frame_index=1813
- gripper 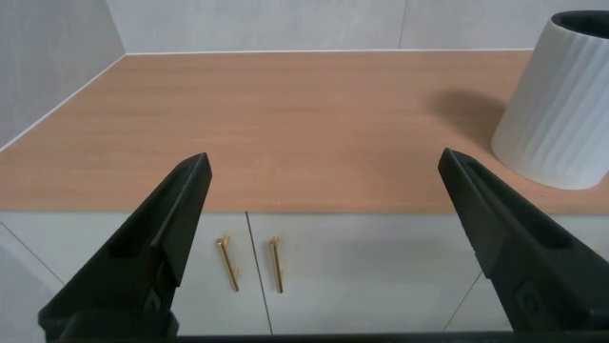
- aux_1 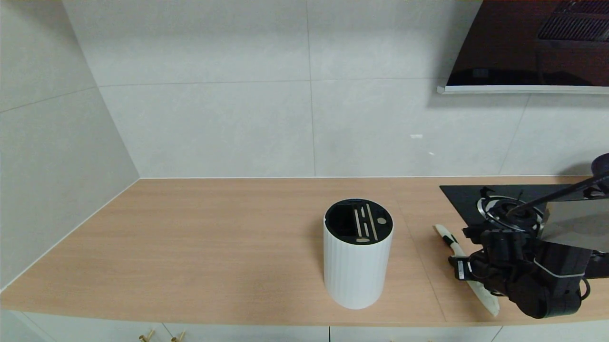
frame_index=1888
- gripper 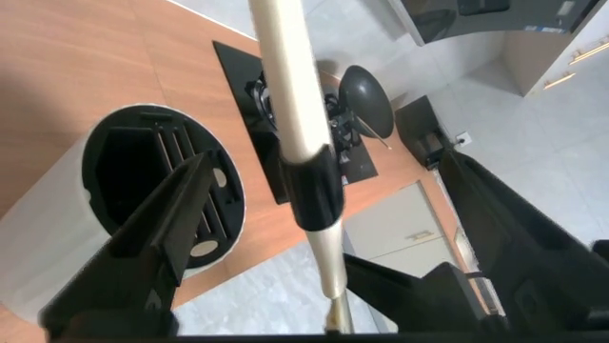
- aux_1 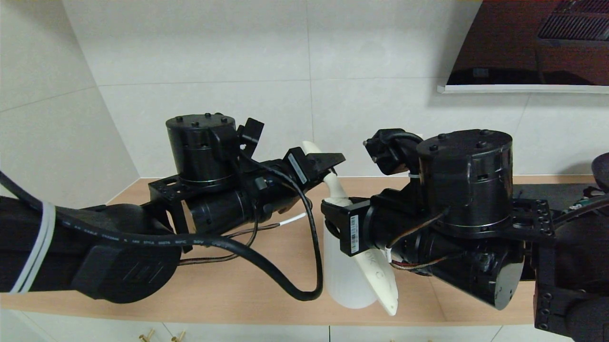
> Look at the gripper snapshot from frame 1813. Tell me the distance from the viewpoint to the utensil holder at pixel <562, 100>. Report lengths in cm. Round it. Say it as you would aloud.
Thirty-eight centimetres.
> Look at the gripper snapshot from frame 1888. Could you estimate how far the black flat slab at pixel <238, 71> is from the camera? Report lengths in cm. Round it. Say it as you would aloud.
Seventy-eight centimetres.
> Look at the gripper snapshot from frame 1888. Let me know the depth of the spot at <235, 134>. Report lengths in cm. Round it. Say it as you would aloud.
Sixty-eight centimetres.
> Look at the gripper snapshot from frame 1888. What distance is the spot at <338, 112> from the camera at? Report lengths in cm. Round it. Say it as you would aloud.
One hundred one centimetres.
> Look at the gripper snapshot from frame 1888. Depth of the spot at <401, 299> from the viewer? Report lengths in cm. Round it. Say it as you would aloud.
Eighteen centimetres.
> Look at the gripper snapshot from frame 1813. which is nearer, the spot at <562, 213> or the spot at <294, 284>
The spot at <562, 213>.
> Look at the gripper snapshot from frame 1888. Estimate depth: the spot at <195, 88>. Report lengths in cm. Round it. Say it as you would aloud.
Sixty-three centimetres.
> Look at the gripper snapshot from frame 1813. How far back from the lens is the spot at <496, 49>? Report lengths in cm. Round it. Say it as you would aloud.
Eighty-eight centimetres.
